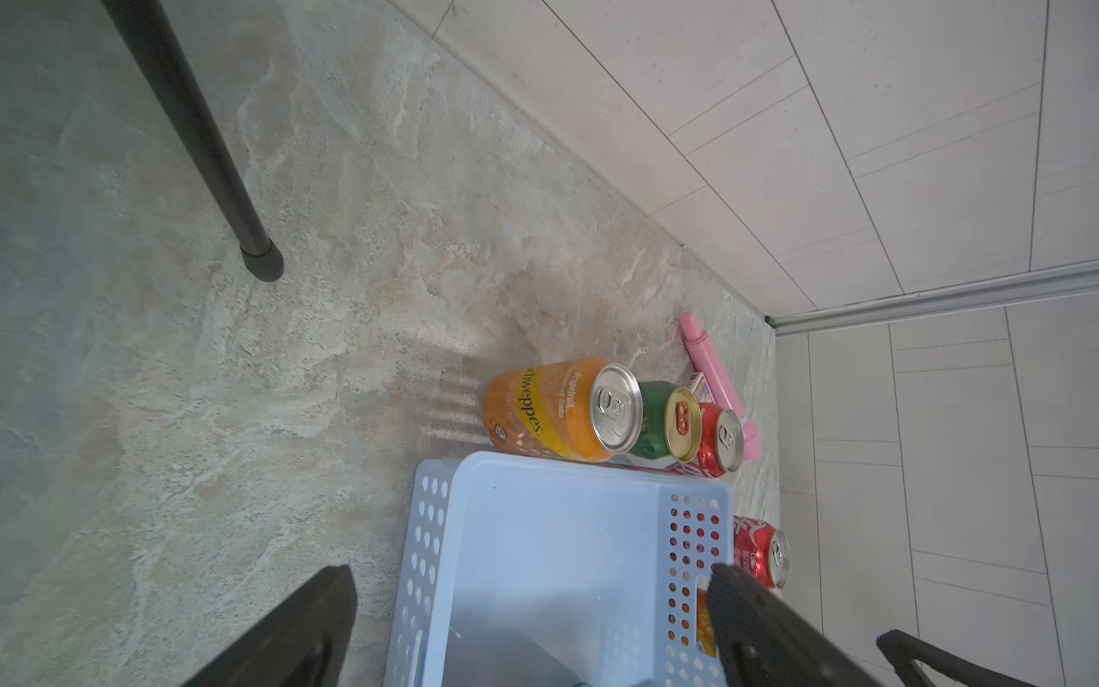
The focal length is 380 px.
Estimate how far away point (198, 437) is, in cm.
19.8
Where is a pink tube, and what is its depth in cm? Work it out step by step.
Pixel: (696, 337)
Endpoints: (683, 313), (755, 458)
Span in the image = sqrt((755 - 683)^2 + (458 - 313)^2) = 162 px
Actual span: about 23.2 cm
Depth = focal length * actual span / span in the image = 380 * 23.2 / 162 = 54.4 cm
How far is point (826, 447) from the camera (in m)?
0.70
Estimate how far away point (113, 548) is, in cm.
17.5
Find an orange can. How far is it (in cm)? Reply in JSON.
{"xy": [562, 409], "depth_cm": 23.5}
